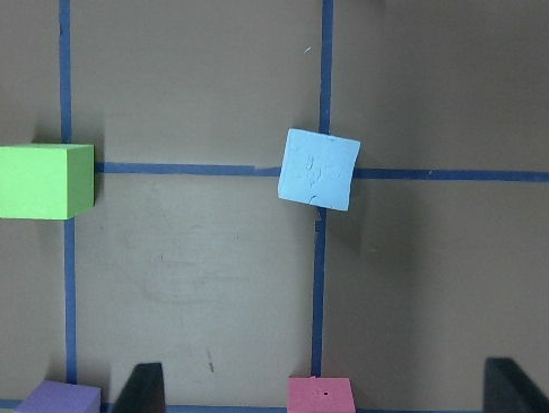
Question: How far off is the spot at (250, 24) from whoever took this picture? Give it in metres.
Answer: around 0.473 m

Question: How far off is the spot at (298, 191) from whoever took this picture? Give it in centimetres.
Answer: around 44.6 cm

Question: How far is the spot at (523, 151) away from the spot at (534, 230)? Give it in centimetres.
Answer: around 7.7 cm

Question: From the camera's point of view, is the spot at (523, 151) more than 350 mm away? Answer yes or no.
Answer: yes

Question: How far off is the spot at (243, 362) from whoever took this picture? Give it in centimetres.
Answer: around 52.6 cm

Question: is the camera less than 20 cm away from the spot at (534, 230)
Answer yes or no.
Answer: no

